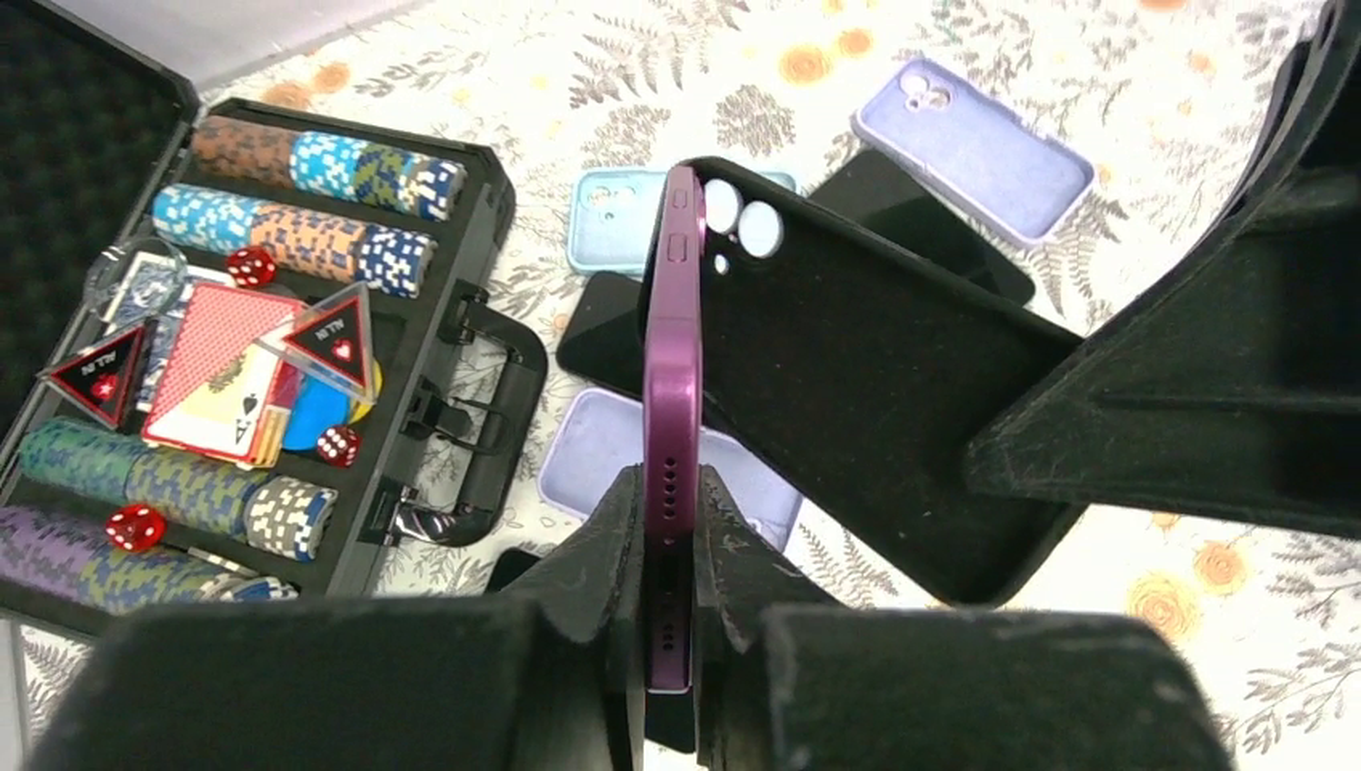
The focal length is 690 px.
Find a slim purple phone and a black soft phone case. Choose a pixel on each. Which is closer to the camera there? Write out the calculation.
Slim purple phone: at (673, 344), depth: about 9.8 cm
Black soft phone case: at (872, 357), depth: about 17.8 cm
Depths: 9.8 < 17.8
Closer: slim purple phone
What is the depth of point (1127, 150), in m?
0.46
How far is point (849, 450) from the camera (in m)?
0.18
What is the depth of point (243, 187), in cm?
42.5
